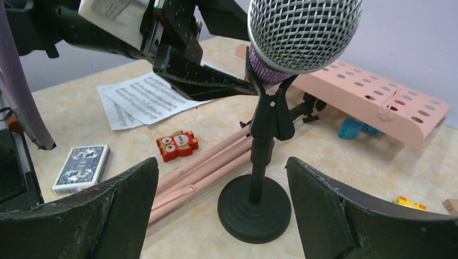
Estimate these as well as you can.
To help someone find the purple-glitter microphone, should I tell them to look left of the red owl toy in the image?
=> No.
If the red owl toy were reflected across the gripper in the camera view, which side of the gripper would it end up on, right or left?
=> Right.
Is less or more of the purple-glitter microphone found on the photo's left half than on its right half?
=> Less.
Pulled directly away from the camera, would the purple-glitter microphone lead the way ahead of the red owl toy?
=> No.
Pulled directly away from the camera, would the purple-glitter microphone lead the way ahead of the red owl toy?
=> No.
